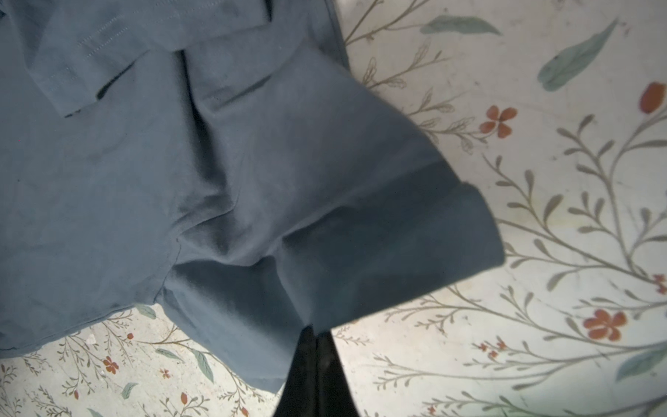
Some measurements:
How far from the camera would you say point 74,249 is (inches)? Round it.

~8 inches

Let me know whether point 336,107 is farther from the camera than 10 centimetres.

yes

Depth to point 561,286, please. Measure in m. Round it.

~0.13 metres

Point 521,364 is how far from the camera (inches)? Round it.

~6 inches

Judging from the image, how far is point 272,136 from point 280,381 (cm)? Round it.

~15 centimetres

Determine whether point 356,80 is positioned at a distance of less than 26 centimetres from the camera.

yes

